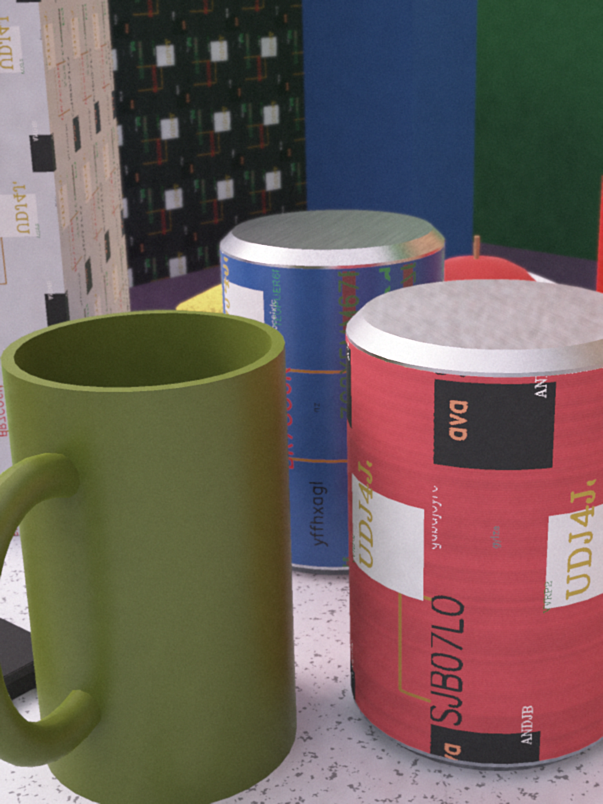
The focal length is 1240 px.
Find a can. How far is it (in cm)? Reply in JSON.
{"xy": [477, 520], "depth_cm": 28.3}
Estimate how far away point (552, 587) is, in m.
0.289
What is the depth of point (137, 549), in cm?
27.5
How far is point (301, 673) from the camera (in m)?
0.355
